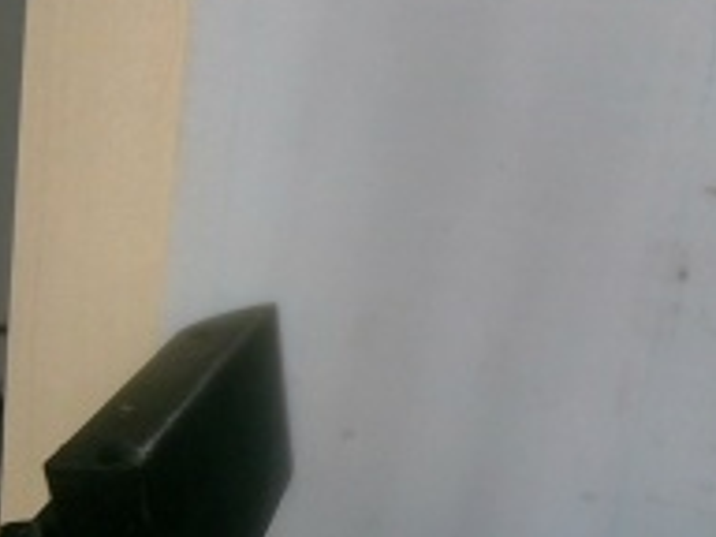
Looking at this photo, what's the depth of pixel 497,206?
Approximately 30.5 centimetres
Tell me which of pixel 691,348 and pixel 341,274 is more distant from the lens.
Pixel 341,274
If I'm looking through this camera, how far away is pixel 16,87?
Approximately 120.7 centimetres
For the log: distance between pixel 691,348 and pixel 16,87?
Approximately 112.4 centimetres
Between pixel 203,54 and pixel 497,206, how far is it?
Approximately 13.5 centimetres
